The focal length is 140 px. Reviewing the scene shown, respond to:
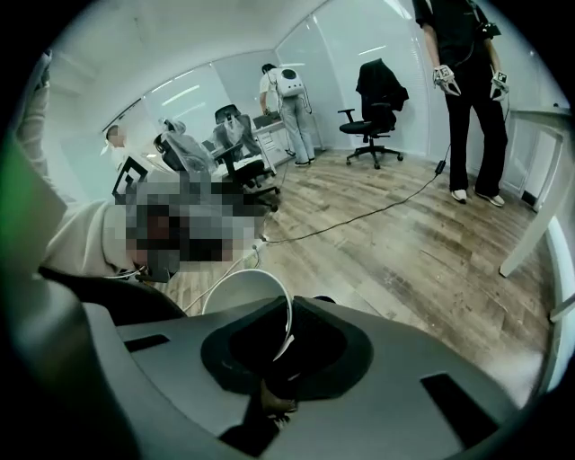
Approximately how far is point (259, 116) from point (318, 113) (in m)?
1.06

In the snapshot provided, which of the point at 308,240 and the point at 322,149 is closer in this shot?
the point at 308,240

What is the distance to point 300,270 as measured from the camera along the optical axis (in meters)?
0.71

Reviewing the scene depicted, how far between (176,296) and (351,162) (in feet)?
7.70

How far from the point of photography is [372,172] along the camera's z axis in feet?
3.95

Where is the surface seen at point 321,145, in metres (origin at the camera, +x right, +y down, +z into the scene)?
(0.607, -1.718, 2.400)

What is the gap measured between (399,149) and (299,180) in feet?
4.59

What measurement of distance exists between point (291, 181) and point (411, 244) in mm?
1439

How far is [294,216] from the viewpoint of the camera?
3.596 ft

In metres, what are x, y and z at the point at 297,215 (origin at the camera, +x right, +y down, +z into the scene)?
(0.059, -0.140, 1.091)

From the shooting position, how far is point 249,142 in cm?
162.4

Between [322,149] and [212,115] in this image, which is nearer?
[212,115]

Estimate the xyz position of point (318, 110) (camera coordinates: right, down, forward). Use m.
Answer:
(0.494, -2.152, 1.908)

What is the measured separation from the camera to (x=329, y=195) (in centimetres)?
114.6

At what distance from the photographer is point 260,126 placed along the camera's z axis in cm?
205.1

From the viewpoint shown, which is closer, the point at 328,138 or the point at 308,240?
the point at 308,240

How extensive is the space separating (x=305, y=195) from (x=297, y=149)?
1.07m

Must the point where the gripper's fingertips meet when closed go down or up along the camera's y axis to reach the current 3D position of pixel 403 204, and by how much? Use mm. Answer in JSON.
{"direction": "up", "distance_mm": 249}

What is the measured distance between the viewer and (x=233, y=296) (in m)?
0.13

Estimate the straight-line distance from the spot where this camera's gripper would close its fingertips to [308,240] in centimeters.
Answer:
75.5

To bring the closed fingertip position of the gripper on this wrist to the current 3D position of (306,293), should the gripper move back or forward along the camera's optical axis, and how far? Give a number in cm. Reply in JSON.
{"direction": "forward", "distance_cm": 50.7}

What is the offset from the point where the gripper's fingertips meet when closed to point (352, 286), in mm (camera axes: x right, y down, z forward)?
(287, 189, 453)

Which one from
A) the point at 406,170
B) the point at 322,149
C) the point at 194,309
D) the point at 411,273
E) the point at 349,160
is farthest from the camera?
the point at 322,149

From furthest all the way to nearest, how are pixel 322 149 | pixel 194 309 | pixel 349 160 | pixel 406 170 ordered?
pixel 322 149 > pixel 349 160 > pixel 406 170 > pixel 194 309

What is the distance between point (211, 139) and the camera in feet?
4.76

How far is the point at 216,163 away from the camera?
119.1cm

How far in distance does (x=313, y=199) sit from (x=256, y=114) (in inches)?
83.81
